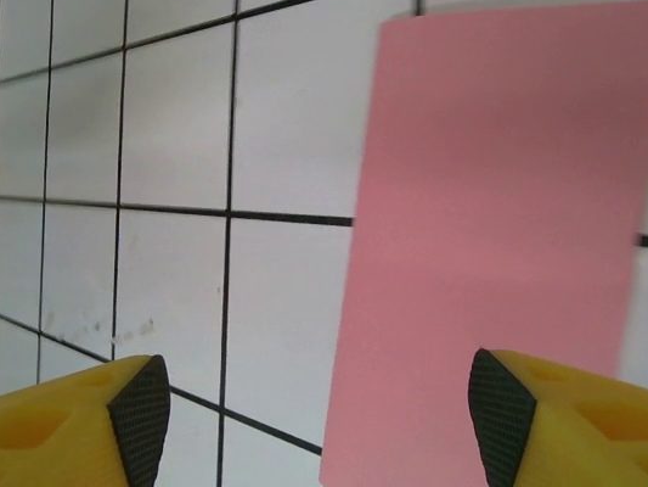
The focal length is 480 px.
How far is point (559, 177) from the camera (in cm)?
15.4
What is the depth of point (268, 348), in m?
0.23
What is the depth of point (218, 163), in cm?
25.0
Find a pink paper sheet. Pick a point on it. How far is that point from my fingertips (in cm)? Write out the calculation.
Where the fingertips would meet: at (319, 377), depth ≈ 9.3 cm
Pink paper sheet: at (512, 124), depth ≈ 16.3 cm
Forward = object depth − fingertip depth = 16.3 − 9.3 = 7.0 cm
Right of the fingertips ≈ 6.8 cm
Down from the fingertips ≈ -6.0 cm
Total distance = √(forward² + right² + down²) = √(7.0² + 6.8² + (-6.0)²) = 11.5 cm
